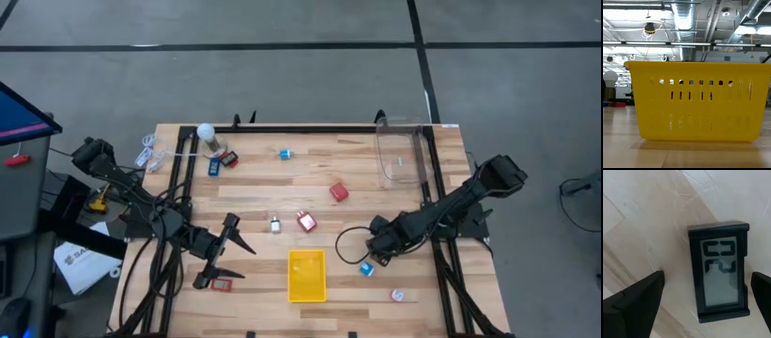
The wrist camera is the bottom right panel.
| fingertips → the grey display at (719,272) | 1.4 cm. |
